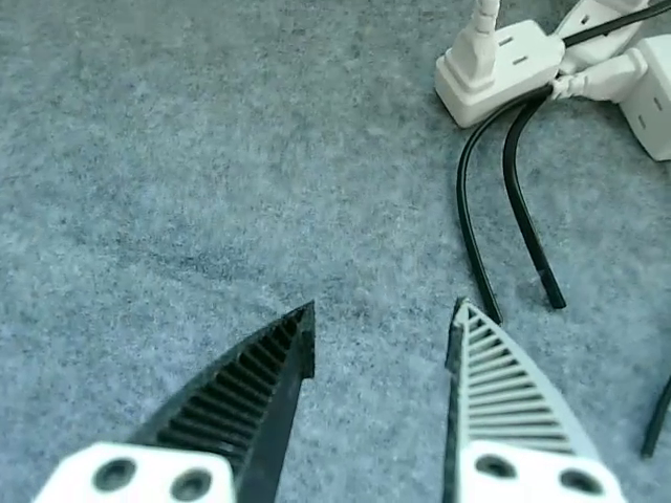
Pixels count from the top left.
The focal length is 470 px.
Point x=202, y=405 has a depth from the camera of 9.2 centimeters.
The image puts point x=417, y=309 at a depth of 18.5 centimeters.
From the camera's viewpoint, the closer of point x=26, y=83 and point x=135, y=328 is point x=135, y=328.
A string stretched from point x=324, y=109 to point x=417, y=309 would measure 11.1 centimeters.
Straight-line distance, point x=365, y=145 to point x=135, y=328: 12.7 centimeters.
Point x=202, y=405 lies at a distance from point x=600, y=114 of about 22.4 centimeters.
